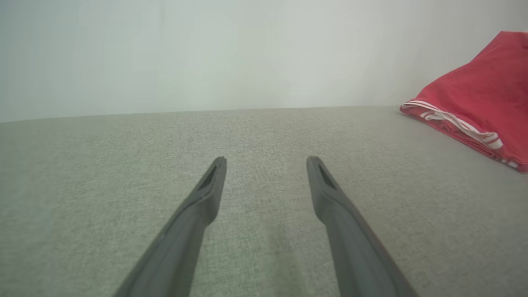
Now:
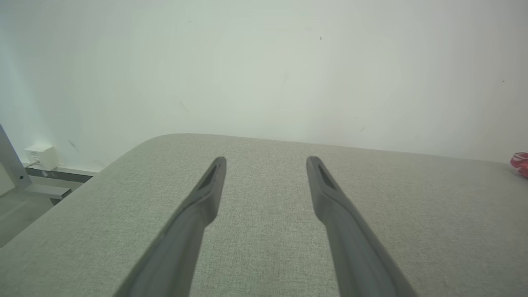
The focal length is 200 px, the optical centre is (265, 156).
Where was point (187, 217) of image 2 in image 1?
on the gripper
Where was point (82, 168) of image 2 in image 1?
out of view
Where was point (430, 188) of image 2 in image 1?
[386, 154]
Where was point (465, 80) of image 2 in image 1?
[390, 14]
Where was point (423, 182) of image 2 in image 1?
[374, 145]
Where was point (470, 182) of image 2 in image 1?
[422, 135]
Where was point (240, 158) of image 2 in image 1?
[57, 160]
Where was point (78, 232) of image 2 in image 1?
out of view
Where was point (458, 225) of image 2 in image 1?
[443, 211]
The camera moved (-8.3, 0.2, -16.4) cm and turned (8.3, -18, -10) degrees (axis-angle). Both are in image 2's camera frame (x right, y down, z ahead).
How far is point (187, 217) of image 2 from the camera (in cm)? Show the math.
Same point in image 1: it moves with the camera, so can't triangulate
Depth by eye ≈ 7.3 cm
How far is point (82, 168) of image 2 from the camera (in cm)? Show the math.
Same point in image 1: out of view, so can't triangulate
Depth by eye ≈ 77.6 cm
